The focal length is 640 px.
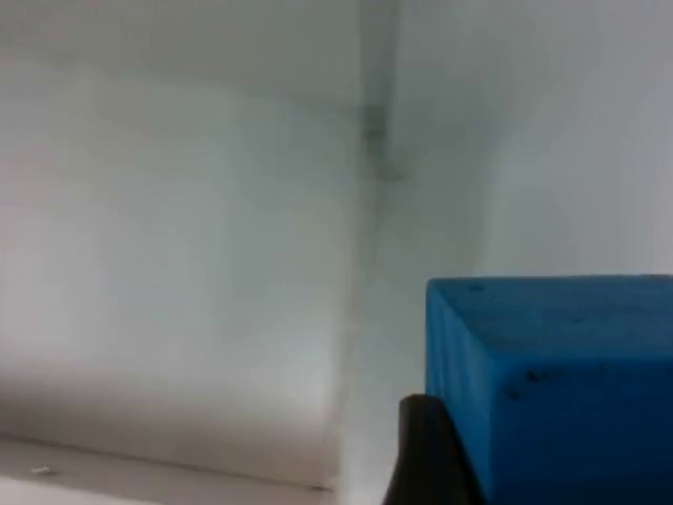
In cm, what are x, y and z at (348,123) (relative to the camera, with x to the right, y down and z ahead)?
(0.7, -7.4, 32.1)

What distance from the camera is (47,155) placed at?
0.33 meters

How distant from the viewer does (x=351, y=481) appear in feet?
1.00

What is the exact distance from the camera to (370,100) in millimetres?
322

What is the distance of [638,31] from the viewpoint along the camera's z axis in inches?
12.72

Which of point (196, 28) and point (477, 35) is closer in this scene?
point (196, 28)

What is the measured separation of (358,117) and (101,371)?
0.583 feet

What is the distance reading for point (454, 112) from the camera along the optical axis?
321 mm

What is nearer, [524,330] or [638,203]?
[524,330]

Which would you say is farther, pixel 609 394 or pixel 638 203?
pixel 638 203

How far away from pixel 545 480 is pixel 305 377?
0.23 m

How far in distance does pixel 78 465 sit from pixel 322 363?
126 mm

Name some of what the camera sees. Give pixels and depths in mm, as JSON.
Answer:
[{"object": "blue block", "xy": [557, 390], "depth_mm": 85}]

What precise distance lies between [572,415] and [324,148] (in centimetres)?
25.1

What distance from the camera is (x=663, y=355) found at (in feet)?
0.28

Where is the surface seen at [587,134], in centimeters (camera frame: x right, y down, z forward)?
(12.4, -6.7, 31.8)

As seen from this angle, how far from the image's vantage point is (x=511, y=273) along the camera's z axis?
0.31m

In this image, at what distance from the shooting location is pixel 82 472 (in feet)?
1.01
